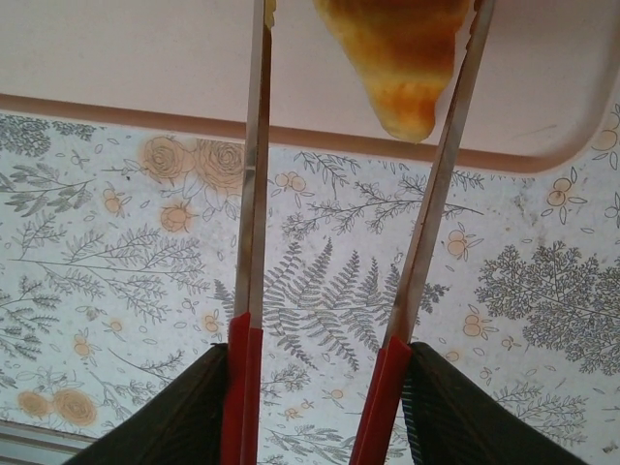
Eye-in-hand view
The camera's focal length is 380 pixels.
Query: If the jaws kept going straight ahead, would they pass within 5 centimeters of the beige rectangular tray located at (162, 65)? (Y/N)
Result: N
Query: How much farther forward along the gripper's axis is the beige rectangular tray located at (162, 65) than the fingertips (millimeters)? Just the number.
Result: 165
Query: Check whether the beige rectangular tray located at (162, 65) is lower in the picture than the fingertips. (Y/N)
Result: N
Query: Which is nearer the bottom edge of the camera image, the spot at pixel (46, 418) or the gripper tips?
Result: the spot at pixel (46, 418)
